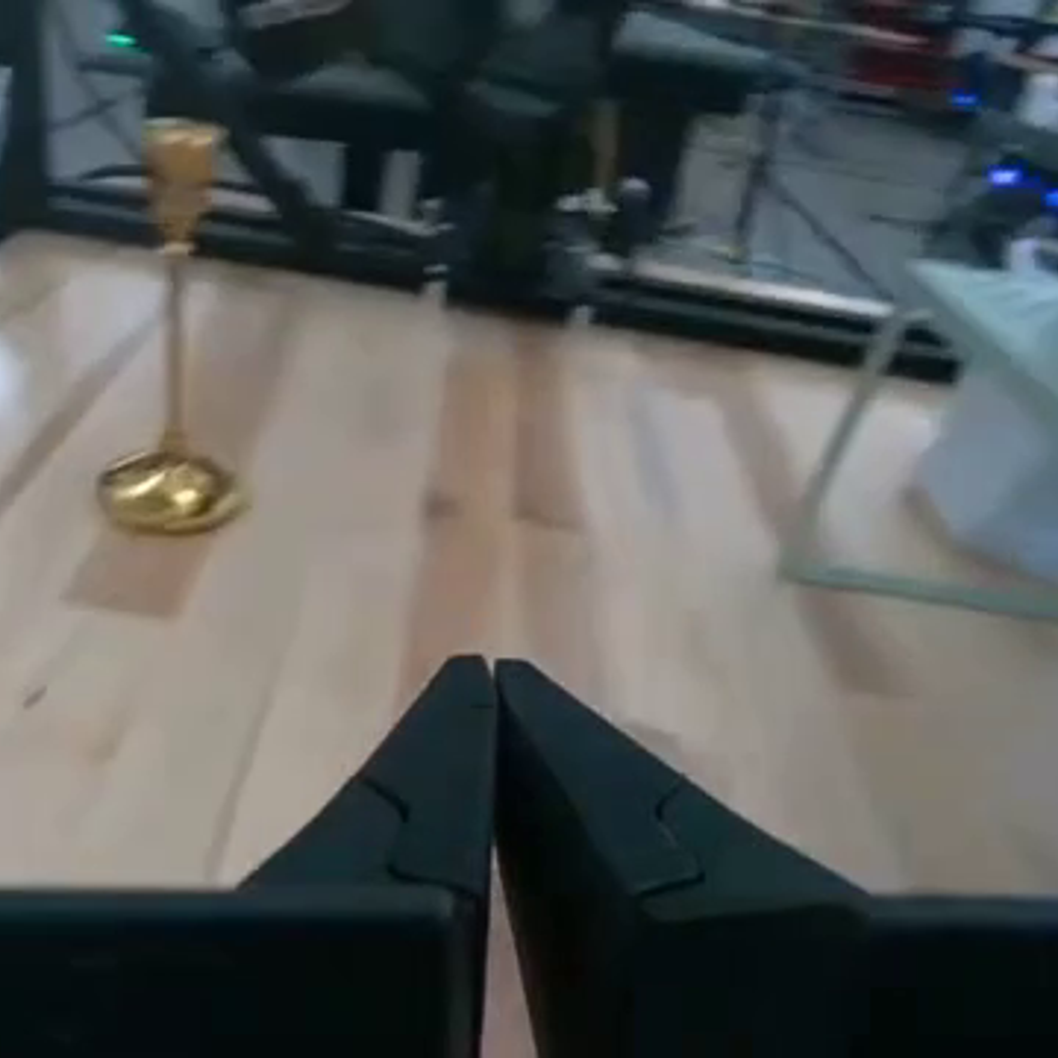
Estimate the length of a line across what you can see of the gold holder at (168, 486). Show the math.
Actual size ≈ 16.4 cm
Edge pixels: (171, 119), (171, 533)
Size in pixels = 533 − 119 = 414 px
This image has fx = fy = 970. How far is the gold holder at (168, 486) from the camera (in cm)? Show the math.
Depth = focal length × actual size ÷ size in pixels = 970 × 16.4 ÷ 414 = 38.4 cm
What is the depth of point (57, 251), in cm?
66.7
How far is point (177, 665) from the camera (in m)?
0.345
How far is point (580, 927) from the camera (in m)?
0.069
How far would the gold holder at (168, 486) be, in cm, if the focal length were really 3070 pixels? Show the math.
Depth = focal length × actual size ÷ size in pixels = 3070 × 16.4 ÷ 414 = 121.6 cm
